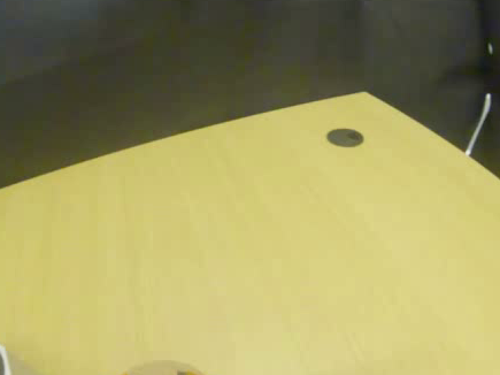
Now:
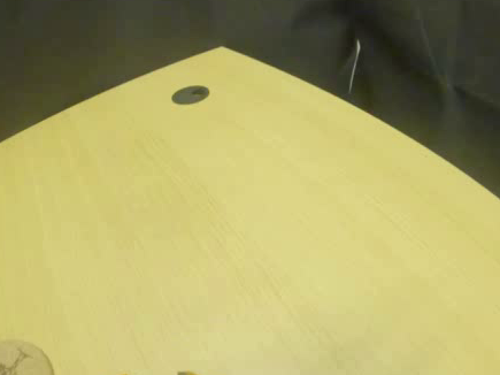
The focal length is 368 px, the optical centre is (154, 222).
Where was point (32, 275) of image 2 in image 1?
[193, 293]
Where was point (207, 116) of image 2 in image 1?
[367, 161]
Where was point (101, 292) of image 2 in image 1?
[276, 323]
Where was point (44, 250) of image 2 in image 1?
[206, 268]
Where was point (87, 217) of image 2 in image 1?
[255, 243]
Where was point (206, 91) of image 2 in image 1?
[361, 134]
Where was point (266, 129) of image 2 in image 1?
[424, 185]
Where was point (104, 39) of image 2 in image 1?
[265, 62]
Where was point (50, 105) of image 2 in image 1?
[197, 117]
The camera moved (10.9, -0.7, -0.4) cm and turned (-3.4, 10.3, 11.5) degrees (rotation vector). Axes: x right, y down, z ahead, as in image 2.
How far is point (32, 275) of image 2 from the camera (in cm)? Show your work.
Match in image 1: (193, 293)
Lens distortion: too large to triangulate
Estimated depth ≈ 35.0 cm
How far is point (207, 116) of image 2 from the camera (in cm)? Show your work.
Match in image 1: (367, 161)
Lens distortion: too large to triangulate
Estimated depth ≈ 47.3 cm
